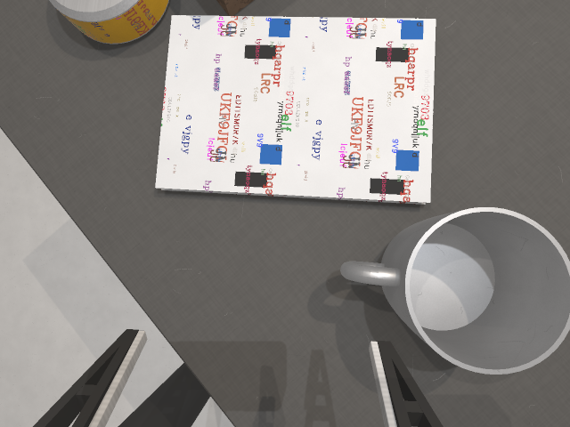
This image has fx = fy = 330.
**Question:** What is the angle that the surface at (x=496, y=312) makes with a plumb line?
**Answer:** 3 degrees

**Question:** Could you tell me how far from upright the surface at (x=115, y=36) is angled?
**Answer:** 0 degrees

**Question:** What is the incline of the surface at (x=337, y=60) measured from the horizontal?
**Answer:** 0 degrees

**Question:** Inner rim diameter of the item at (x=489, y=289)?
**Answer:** 0.076 m

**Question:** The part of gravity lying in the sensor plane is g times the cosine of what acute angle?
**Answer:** 84 degrees

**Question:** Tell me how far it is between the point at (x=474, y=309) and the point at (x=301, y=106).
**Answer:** 0.181 m

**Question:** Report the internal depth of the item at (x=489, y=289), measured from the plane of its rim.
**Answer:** 0.063 m

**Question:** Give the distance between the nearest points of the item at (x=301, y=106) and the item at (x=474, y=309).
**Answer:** 0.011 m

